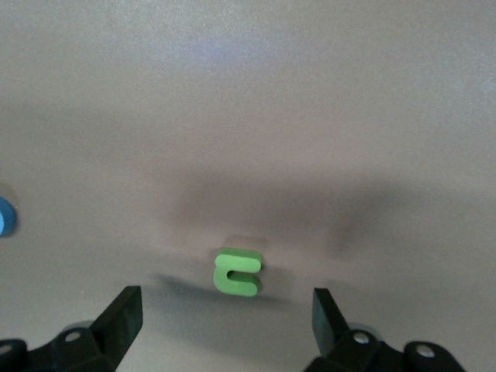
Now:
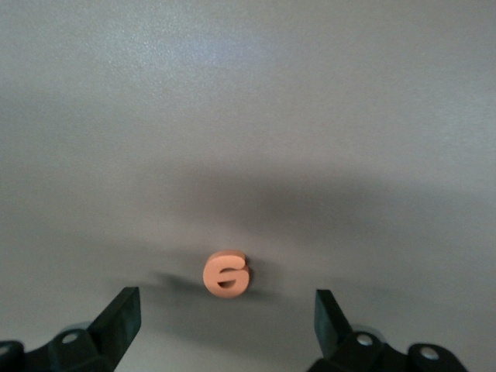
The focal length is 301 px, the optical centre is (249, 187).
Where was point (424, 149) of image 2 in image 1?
out of view
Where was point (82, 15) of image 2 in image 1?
out of view
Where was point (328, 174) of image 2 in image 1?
out of view
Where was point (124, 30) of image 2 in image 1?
out of view
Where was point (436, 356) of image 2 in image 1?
on the gripper
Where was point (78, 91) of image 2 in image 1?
out of view
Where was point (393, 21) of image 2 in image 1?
out of view
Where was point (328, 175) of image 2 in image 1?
out of view
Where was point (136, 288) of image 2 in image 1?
on the gripper
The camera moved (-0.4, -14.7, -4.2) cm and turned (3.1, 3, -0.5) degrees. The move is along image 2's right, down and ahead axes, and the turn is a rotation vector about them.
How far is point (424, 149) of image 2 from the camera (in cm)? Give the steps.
In image 1: out of view, so can't triangulate
Estimated depth ≈ 16.0 cm
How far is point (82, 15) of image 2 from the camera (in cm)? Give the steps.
In image 1: out of view, so can't triangulate
Estimated depth ≈ 14.8 cm
